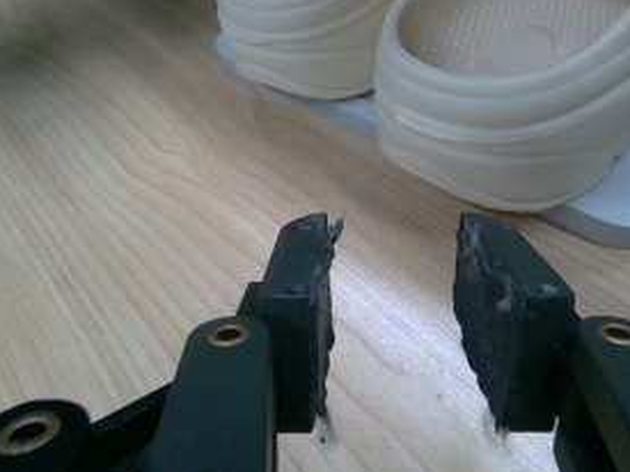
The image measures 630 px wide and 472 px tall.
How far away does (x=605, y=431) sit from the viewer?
58 mm

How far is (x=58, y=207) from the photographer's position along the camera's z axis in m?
0.246

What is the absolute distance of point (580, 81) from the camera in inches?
5.15

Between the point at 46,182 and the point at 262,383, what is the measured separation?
9.40 inches

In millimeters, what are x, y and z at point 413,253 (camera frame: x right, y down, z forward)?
(37, 6, 183)

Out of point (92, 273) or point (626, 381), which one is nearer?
point (626, 381)

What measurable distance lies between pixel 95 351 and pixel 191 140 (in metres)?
0.109

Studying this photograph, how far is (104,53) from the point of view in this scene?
31.9 cm

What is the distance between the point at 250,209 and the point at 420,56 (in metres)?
0.094

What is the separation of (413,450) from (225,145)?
161 millimetres

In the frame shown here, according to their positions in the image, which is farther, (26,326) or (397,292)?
(26,326)

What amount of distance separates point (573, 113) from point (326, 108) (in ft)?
0.390

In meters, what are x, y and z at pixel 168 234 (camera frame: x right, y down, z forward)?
(-0.062, -0.001, 0.219)

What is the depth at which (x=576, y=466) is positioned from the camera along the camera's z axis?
6.5 centimetres

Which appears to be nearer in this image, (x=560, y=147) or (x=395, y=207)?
(x=560, y=147)

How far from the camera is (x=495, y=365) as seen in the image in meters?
0.082

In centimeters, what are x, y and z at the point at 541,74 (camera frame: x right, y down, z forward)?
(6.2, -4.4, 13.0)

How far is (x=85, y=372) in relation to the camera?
0.190m

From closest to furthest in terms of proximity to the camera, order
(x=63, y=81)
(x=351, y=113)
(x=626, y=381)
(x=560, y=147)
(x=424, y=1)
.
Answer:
(x=626, y=381)
(x=560, y=147)
(x=424, y=1)
(x=351, y=113)
(x=63, y=81)

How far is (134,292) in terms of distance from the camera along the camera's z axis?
0.675ft

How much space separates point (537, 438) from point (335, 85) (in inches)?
5.98

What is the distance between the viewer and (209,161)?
0.239m

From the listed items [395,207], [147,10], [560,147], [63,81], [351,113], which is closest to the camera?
[560,147]
